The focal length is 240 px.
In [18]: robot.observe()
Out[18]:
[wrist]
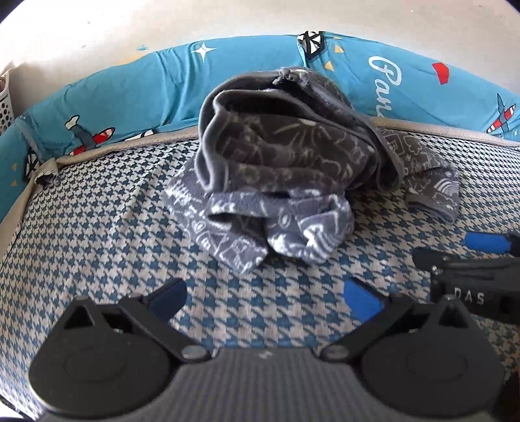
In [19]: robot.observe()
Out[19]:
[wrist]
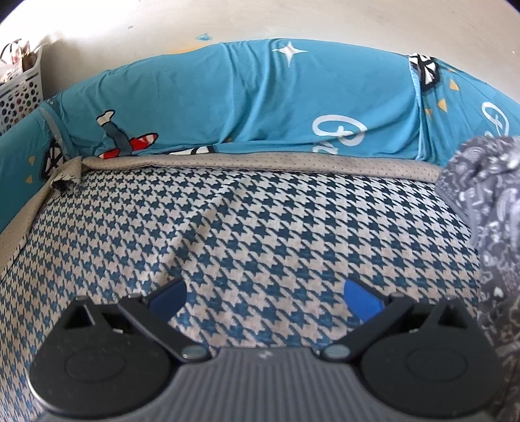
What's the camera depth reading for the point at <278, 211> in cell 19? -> ~26.8 cm.
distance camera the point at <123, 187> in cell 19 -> ~31.5 cm.
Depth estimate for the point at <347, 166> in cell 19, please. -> ~30.2 cm.
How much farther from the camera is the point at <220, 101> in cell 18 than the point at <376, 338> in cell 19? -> 8.3 cm.
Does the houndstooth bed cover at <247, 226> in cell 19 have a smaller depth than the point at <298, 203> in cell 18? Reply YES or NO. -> NO.
